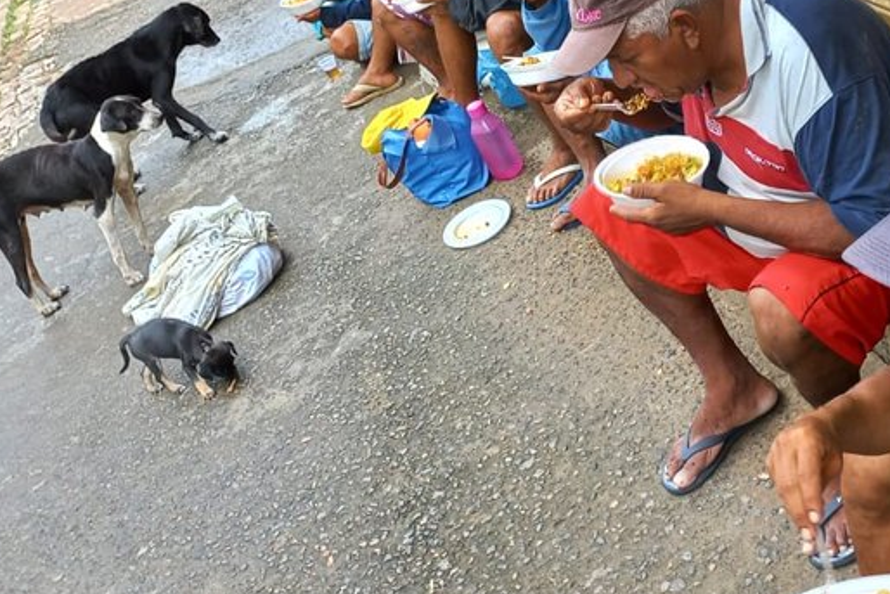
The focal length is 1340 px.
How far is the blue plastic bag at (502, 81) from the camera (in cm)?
563.7
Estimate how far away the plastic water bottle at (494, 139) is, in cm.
520.7
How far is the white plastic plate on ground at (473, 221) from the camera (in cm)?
501.6
